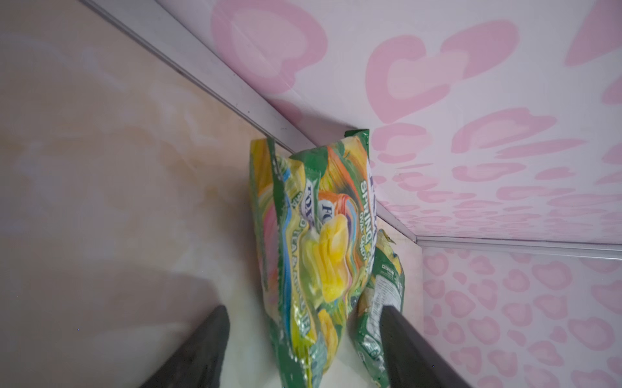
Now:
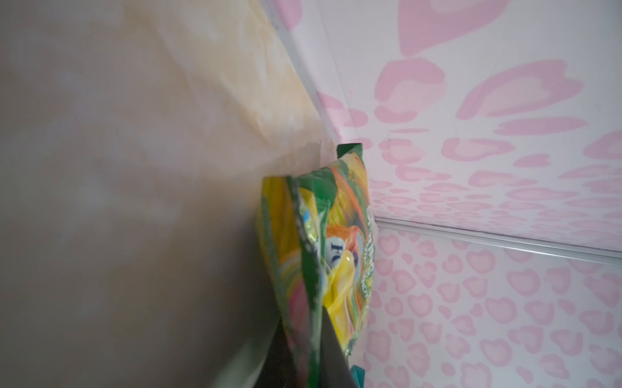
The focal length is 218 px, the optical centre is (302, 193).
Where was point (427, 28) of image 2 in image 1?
[397, 107]
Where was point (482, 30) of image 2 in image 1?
[440, 102]
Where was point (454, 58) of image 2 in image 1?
[427, 119]
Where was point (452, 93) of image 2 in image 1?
[439, 138]
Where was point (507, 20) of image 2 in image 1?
[457, 94]
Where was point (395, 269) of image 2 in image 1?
[447, 290]
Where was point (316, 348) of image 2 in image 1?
moved
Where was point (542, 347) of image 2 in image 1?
out of view
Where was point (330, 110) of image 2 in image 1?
hidden
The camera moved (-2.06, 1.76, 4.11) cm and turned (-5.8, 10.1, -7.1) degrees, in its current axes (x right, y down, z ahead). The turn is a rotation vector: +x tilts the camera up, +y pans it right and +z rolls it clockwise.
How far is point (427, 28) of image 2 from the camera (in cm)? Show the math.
Match in image 1: (397, 107)
Lens distortion: small, but non-square pixels can throw off triangulation
Depth by eye ≈ 11.8 cm
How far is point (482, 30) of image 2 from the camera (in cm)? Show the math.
Match in image 1: (440, 102)
Lens distortion: small, but non-square pixels can throw off triangulation
Depth by eye ≈ 11.5 cm
